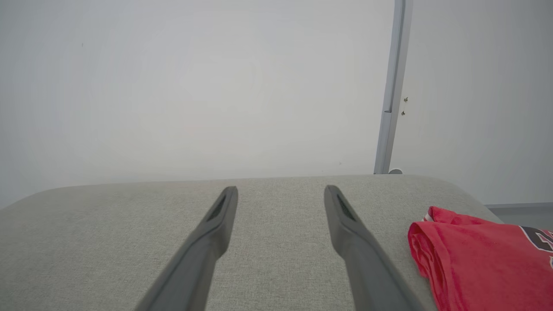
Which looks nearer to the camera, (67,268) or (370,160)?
(67,268)

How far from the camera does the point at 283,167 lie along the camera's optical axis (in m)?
0.658

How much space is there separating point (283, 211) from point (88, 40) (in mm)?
627

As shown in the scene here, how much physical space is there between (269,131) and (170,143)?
29.5 centimetres

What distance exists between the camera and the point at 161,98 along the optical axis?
571 mm

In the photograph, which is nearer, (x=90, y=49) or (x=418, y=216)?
(x=418, y=216)

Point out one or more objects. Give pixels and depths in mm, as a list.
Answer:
- garment (479,259): 210 mm

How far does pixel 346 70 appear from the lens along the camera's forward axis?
54.0cm

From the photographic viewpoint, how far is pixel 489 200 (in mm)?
728

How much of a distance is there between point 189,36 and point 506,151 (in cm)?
99.7

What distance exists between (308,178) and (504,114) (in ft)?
2.130

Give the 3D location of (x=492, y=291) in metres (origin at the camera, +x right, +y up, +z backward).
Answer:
(0.205, -0.130, -0.187)

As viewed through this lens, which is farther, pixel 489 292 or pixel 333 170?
pixel 333 170

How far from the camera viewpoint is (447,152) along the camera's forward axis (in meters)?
0.649

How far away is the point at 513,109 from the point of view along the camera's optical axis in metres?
0.593

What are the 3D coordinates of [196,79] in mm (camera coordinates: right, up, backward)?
(-207, 196, -550)

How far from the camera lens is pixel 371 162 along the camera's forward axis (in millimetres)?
645

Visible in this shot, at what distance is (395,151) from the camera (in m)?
0.648
